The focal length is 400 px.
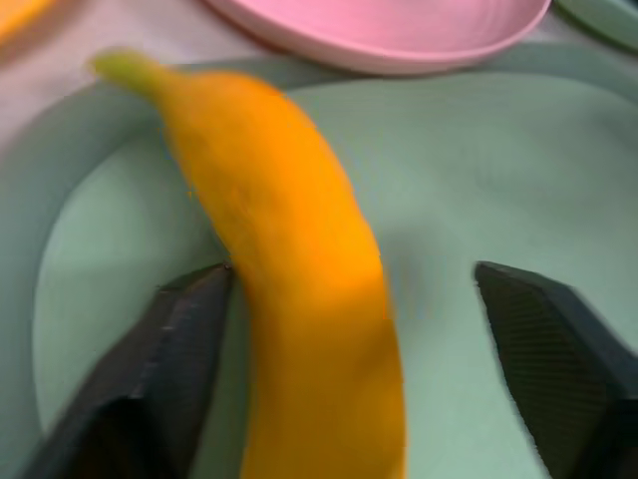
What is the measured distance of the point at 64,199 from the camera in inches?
4.64

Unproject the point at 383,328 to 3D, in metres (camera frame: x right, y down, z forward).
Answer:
(0.015, 0.021, 0.092)

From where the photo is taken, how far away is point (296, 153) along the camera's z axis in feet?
0.33

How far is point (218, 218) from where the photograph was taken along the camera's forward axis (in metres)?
0.10

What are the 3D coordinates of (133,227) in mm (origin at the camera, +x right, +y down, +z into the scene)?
(-57, -4, 120)

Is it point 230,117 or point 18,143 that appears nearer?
point 230,117

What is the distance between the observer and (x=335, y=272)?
0.09 meters

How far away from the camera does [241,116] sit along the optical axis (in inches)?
3.93

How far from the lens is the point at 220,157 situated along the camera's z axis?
0.10 m

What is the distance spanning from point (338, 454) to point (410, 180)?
0.364 ft

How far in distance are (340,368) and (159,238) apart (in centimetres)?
7.0

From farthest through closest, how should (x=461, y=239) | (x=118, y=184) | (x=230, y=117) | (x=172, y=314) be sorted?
1. (x=461, y=239)
2. (x=118, y=184)
3. (x=230, y=117)
4. (x=172, y=314)

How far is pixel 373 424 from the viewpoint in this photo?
83 mm

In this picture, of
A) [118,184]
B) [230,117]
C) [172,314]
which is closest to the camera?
[172,314]

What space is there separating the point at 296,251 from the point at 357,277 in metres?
0.01

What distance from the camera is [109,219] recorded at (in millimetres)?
119

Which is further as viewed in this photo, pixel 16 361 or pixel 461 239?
pixel 461 239

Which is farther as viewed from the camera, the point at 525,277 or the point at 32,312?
the point at 32,312

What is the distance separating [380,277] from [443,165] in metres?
0.09

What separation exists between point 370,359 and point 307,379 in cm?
1.5

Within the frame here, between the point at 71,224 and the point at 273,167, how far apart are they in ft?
0.22

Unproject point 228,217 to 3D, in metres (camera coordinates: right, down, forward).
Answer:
(-0.022, -0.006, 0.097)

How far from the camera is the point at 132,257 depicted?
0.12 metres
